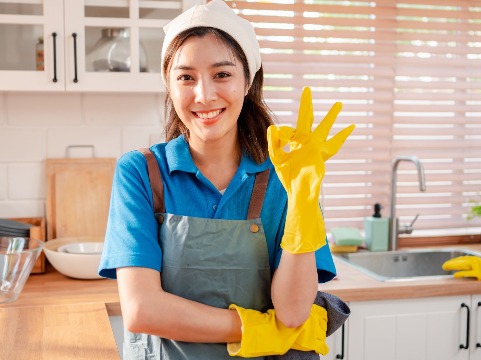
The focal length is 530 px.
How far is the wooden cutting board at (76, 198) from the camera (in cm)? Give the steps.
Opposite edges: (80, 158), (80, 236)
Physical span ≈ 30.7 cm
Apparent span = 236 - 158 = 78 px
Depth = focal length * physical span / apparent span = 530 * 30.7 / 78 = 208.6 cm
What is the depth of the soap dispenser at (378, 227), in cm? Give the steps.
Opposite edges: (377, 203), (376, 251)
Physical span ≈ 21.3 cm
Apparent span = sqrt((377 - 376)^2 + (251 - 203)^2) = 48 px
Depth = focal length * physical span / apparent span = 530 * 21.3 / 48 = 235.2 cm
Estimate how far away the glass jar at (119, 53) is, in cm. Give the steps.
Opposite edges: (85, 55), (146, 55)
Physical span ≈ 21.3 cm
Apparent span = 146 - 85 = 61 px
Depth = focal length * physical span / apparent span = 530 * 21.3 / 61 = 185.1 cm
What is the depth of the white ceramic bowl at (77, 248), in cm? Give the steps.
Opposite edges: (58, 248), (102, 248)
Physical span ≈ 16.4 cm
Apparent span = 102 - 58 = 44 px
Depth = focal length * physical span / apparent span = 530 * 16.4 / 44 = 197.5 cm
